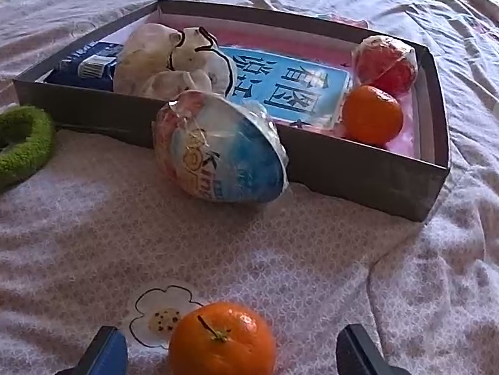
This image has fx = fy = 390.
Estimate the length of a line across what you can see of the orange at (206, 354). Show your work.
Actual size ≈ 3.9 cm
Edge pixels: (168, 354), (276, 354)
Size in the image = 276 − 168 = 108 px
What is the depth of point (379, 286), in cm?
16.8
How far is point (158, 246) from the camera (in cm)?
17.9
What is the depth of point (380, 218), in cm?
19.8
